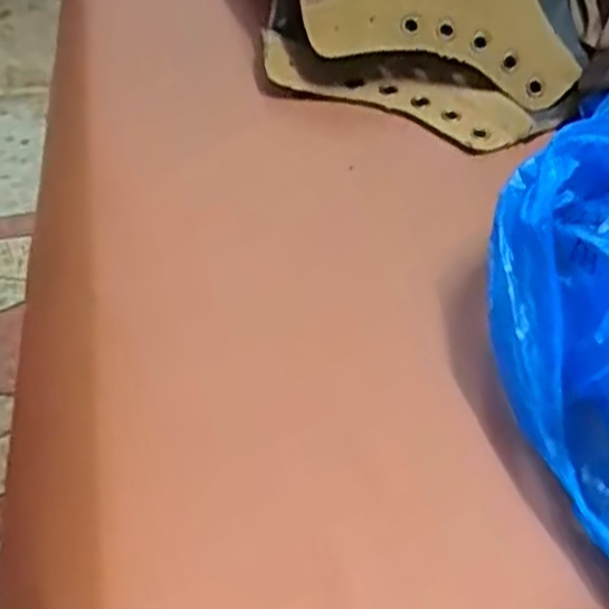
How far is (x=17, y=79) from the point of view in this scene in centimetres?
241.1

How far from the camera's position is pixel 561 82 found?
1.415ft

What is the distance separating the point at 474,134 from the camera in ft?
1.352

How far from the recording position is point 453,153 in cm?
40.3

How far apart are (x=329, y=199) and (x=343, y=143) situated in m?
0.029

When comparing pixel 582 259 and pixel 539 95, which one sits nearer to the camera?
pixel 582 259

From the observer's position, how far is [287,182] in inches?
15.55

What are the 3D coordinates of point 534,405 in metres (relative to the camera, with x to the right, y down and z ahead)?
(0.074, 0.032, 0.282)

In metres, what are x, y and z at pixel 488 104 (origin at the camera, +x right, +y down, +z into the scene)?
(0.089, -0.097, 0.424)

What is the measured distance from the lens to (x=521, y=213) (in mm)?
308

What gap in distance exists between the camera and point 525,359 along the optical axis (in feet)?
0.947

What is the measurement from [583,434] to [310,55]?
0.818 ft

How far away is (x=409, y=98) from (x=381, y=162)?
51 mm

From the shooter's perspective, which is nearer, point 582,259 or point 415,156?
point 582,259

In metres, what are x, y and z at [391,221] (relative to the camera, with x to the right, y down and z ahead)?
(0.040, -0.038, 0.407)

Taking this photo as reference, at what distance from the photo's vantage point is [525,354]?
0.948 ft

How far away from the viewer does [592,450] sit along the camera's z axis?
10.58 inches

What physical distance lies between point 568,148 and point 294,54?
0.561ft

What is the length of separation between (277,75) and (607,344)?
0.236 m
